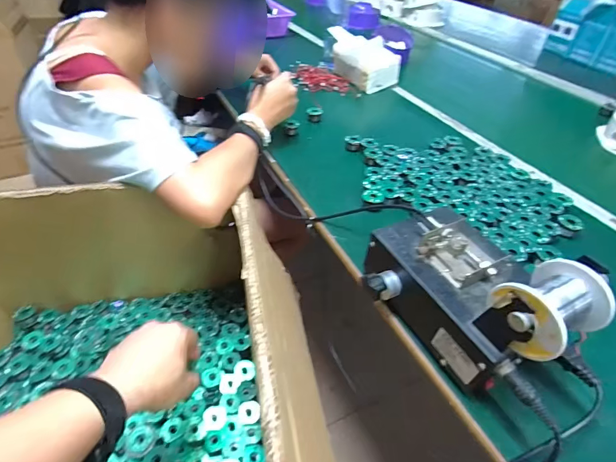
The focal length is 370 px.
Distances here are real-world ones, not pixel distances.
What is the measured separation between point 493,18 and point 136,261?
142.1 cm

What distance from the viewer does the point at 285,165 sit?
26.45 inches

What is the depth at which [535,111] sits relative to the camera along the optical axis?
108.8 cm

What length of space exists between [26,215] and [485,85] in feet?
4.231

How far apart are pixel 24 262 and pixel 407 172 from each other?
26.49 inches

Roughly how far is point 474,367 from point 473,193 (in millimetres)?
327

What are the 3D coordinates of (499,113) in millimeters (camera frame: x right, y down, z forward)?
(604, -371, 1198)

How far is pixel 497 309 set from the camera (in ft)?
1.059

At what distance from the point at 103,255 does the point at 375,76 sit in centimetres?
71.9

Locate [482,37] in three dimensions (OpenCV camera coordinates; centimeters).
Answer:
(63.0, -70.3, 137.1)

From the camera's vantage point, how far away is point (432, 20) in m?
1.442

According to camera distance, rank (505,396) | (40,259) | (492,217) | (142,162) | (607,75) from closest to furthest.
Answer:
1. (505,396)
2. (142,162)
3. (492,217)
4. (40,259)
5. (607,75)

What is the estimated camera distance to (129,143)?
501mm

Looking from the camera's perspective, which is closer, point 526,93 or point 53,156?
point 53,156

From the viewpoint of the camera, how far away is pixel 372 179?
2.006 ft

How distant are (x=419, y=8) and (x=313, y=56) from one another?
0.470m

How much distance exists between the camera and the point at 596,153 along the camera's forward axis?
94.0 centimetres

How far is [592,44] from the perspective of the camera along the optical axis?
111.2 centimetres

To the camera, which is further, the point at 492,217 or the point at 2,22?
the point at 2,22

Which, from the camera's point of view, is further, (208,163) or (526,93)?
(526,93)

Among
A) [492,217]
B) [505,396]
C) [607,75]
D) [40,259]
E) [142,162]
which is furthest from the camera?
[607,75]

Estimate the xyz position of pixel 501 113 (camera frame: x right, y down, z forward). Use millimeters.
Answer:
(606, -370, 1195)

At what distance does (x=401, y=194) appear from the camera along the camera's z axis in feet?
1.913
